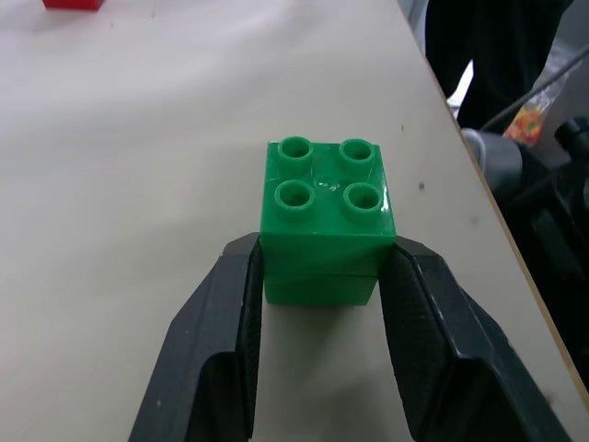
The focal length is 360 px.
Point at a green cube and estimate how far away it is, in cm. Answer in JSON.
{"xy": [328, 225], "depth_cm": 8.8}
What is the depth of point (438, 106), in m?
0.183
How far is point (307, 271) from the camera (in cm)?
10.0
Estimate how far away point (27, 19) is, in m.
0.225
